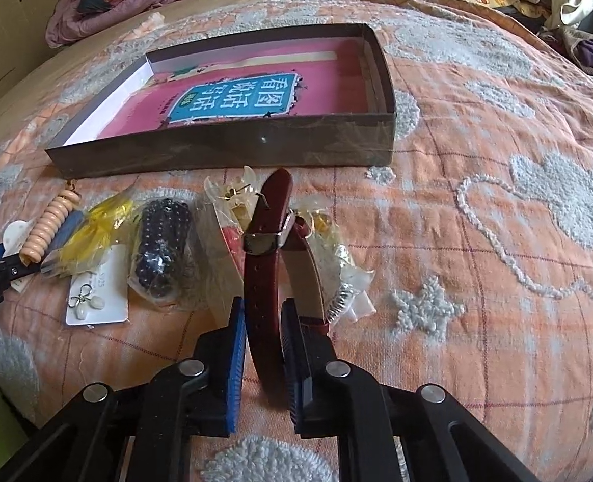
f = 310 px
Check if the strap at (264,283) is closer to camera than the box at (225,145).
Yes
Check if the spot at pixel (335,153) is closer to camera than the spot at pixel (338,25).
Yes
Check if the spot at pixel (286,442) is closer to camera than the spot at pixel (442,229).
Yes
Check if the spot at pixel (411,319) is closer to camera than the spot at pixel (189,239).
Yes
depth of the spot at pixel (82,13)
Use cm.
95.1
